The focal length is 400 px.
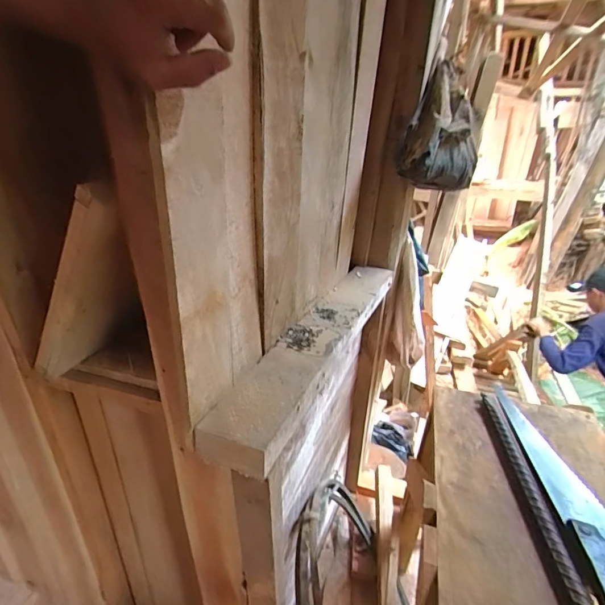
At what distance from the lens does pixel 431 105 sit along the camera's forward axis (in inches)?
28.40

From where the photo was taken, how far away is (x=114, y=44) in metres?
0.279

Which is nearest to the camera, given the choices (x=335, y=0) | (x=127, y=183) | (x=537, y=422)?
(x=127, y=183)

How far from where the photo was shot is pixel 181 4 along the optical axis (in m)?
0.245

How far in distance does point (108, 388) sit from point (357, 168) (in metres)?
0.593

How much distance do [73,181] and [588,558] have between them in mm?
847

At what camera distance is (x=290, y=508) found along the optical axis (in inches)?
30.04

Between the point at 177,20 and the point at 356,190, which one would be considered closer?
the point at 177,20

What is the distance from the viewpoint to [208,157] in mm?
378

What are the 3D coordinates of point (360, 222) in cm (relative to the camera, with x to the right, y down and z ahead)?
(13.5, -18.8, 93.0)

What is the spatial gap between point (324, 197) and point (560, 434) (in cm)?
58.5

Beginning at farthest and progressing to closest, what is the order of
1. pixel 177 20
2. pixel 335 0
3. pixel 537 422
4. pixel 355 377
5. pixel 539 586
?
1. pixel 355 377
2. pixel 537 422
3. pixel 335 0
4. pixel 539 586
5. pixel 177 20

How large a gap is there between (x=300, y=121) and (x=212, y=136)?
208 millimetres

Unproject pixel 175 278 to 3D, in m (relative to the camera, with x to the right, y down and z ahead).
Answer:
(-0.122, -0.023, 0.381)

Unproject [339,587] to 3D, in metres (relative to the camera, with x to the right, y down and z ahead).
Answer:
(0.097, 0.742, 1.031)

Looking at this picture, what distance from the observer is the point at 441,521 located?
54.8cm

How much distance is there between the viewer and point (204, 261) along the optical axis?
1.356 feet

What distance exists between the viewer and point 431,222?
2421mm

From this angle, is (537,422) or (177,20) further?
(537,422)

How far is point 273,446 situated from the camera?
1.525ft

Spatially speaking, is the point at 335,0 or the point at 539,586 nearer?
the point at 539,586

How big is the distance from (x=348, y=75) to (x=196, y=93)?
0.388m

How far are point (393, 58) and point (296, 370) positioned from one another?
2.252 ft
